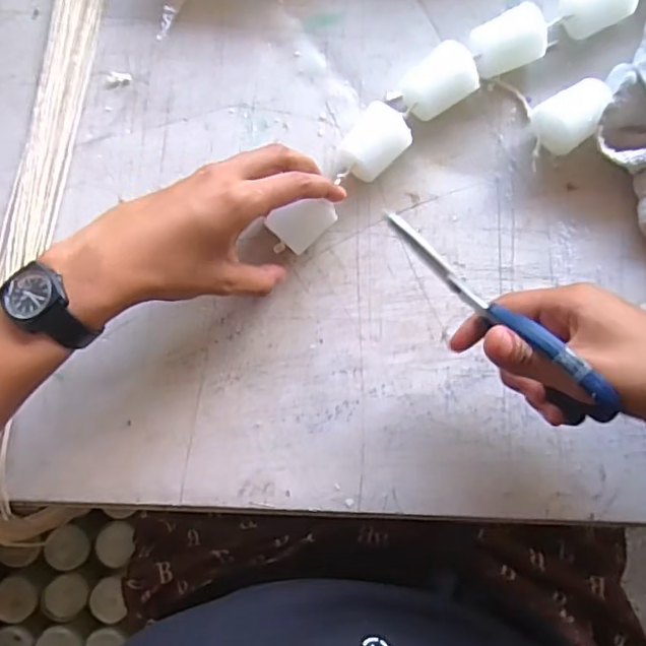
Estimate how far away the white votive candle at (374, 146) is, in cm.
41.4
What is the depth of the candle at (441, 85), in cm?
41.7
